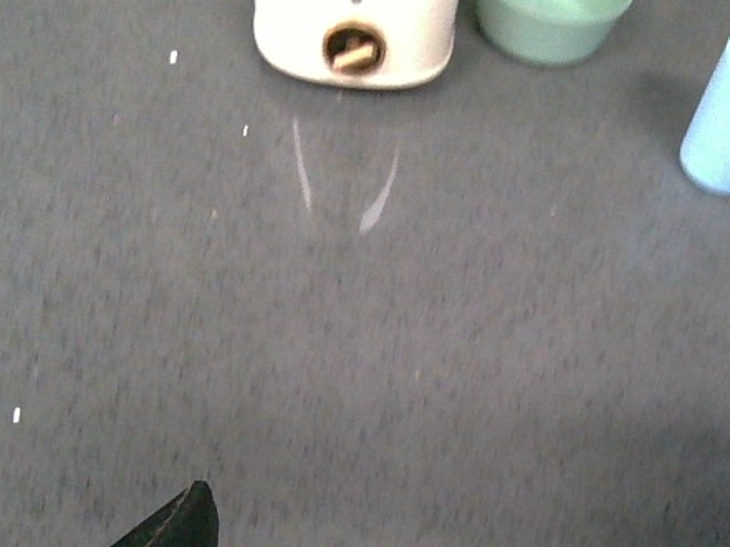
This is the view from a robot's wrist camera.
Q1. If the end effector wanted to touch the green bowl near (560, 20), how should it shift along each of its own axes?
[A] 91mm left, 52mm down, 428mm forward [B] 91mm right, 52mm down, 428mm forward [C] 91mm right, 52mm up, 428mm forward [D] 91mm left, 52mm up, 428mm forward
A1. [C]

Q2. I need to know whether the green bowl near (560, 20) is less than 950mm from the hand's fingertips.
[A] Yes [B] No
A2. [A]

